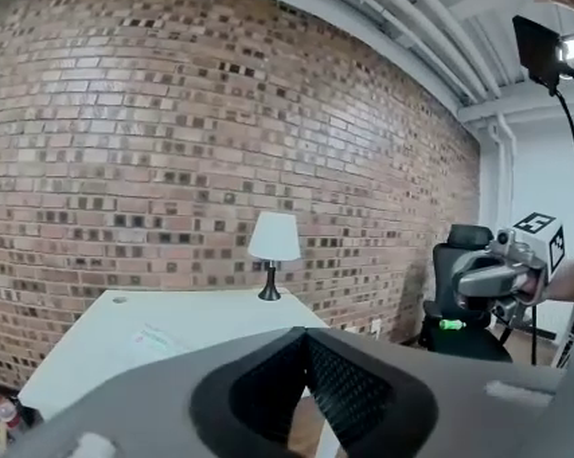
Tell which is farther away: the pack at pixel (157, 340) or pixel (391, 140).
Pixel (391, 140).
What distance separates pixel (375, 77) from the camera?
About 110.6 cm.
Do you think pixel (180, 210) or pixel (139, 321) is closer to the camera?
Pixel (139, 321).
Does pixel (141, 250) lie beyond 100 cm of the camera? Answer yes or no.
No.
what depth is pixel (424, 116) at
About 134.7 cm.
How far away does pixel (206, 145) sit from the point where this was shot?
About 78.6 cm.
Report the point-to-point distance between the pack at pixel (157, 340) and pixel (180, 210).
About 49.5 cm.
